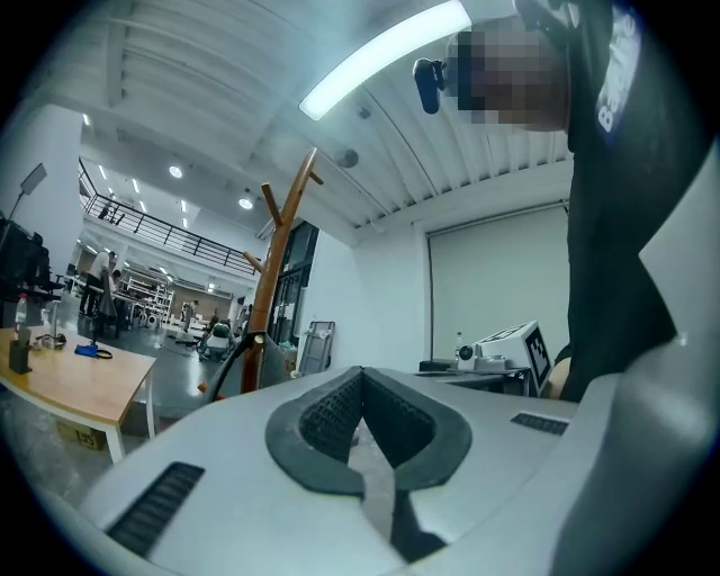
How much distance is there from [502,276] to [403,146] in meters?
1.681

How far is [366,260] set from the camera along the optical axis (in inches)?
100.81

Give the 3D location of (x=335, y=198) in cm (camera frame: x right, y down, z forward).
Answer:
(-33.2, -119.0, 215.0)

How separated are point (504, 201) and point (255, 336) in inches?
93.32

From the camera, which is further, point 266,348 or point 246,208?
point 246,208

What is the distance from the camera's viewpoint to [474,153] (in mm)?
1249

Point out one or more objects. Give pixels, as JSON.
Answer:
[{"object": "rack pole", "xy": [276, 271]}, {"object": "dark strap", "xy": [228, 365]}]

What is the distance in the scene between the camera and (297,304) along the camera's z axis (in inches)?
150.32

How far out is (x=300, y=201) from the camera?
6.645 feet

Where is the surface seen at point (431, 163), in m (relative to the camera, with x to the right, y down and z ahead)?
(0.753, -1.293, 1.489)

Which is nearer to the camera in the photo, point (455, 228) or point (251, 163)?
point (251, 163)

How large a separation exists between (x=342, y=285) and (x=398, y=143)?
2.045 m

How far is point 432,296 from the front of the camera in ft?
6.432

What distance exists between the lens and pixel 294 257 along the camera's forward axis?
4.736 meters

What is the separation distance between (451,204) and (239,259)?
21.707 feet

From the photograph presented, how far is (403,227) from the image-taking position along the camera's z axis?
231.0 cm

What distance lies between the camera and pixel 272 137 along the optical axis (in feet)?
4.171

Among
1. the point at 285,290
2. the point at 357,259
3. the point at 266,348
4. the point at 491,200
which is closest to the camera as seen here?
the point at 266,348
